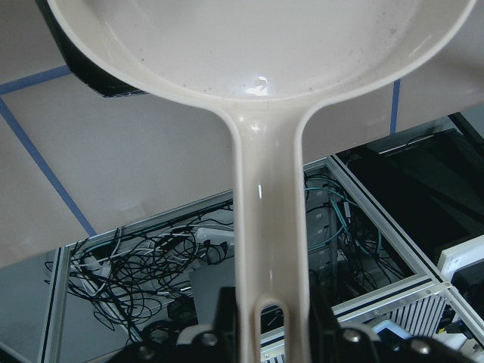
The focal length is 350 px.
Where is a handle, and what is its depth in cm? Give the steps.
Location: (271, 245)
Endpoints: (236, 238), (305, 235)
Apparent span = √((305 − 236)² + (238 − 235)²) = 69 px
Physical span ≈ 3.0 cm
Distance from the camera = focal length × physical span ÷ apparent span = 350 × 3.0 ÷ 69 = 15.2 cm
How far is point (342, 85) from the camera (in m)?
0.197
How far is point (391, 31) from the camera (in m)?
0.201
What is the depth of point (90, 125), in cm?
43.7
